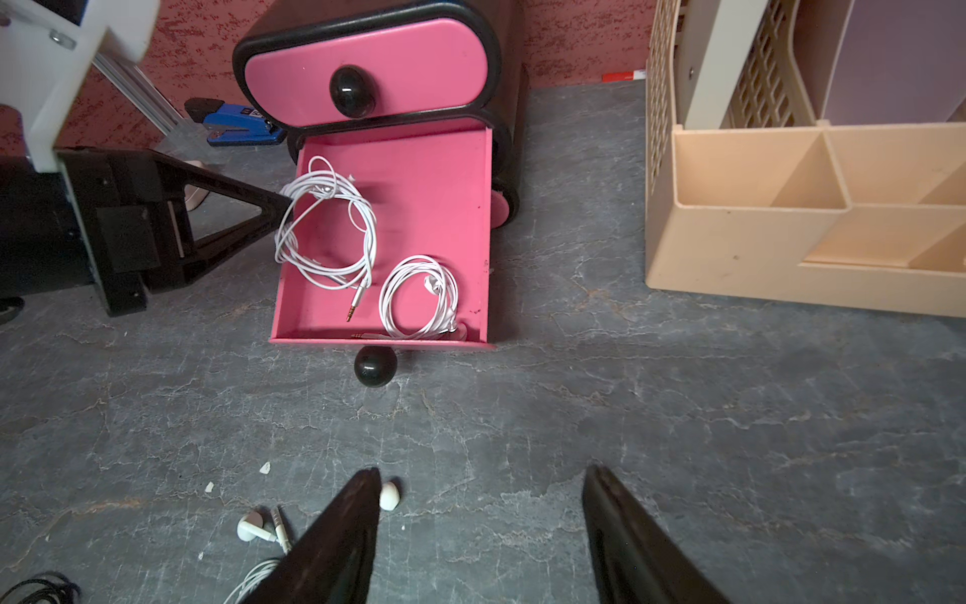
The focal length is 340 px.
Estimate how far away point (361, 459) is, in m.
0.26
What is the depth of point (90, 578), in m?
0.26
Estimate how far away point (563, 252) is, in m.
0.32
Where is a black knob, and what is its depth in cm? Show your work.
Location: (350, 84)
Endpoints: (330, 92), (375, 92)
Span in the image = 375 − 330 = 45 px
Physical span ≈ 2.9 cm
Distance = focal length × physical span / span in the image = 340 × 2.9 / 45 = 21.9 cm
